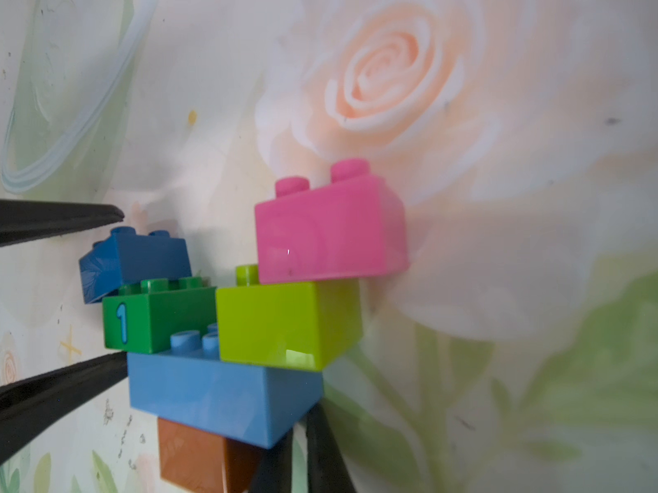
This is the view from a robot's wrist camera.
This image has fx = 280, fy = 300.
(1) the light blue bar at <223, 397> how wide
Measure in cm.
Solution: I'd say 2.1 cm.
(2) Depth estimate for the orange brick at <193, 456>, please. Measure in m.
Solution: Roughly 0.086 m.
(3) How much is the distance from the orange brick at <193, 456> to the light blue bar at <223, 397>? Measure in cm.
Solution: 2.5 cm
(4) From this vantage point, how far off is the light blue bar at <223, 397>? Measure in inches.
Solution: Roughly 3.1 in from the viewpoint.
